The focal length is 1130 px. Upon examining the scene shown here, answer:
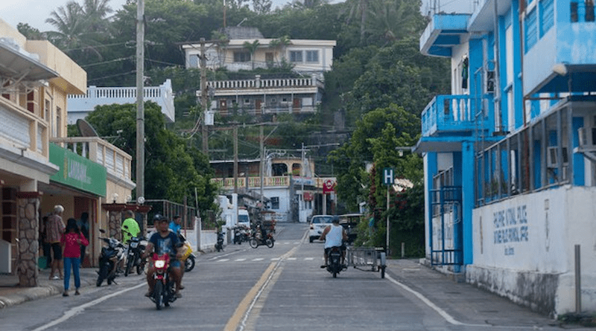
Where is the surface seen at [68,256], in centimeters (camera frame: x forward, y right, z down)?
(2344, -476, 190)

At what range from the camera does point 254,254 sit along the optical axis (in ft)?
166

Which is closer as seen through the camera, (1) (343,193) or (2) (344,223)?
(2) (344,223)

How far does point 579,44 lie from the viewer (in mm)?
18547

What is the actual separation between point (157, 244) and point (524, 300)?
6632 millimetres

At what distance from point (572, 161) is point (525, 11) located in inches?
264

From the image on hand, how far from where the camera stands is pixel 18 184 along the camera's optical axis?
2598 cm

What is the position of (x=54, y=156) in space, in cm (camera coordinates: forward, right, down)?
(2947, -636, -23)

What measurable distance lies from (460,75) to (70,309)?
69.1ft

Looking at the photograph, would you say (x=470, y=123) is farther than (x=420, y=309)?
Yes

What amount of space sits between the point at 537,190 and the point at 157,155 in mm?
35989

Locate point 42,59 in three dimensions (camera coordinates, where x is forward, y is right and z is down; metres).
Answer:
(34.44, -7.82, -3.23)

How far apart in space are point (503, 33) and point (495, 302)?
11152 millimetres

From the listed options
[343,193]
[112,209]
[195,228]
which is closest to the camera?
[112,209]

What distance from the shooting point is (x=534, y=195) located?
2006cm

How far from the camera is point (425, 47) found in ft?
123

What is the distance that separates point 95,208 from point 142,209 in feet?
5.24

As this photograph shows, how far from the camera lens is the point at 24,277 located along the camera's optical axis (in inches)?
967

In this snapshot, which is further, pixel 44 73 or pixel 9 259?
pixel 9 259

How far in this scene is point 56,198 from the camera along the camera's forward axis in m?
37.0

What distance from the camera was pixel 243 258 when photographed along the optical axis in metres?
45.3

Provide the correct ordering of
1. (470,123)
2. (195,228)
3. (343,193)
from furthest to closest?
(343,193)
(195,228)
(470,123)

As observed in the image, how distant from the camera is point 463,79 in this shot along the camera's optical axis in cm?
3631
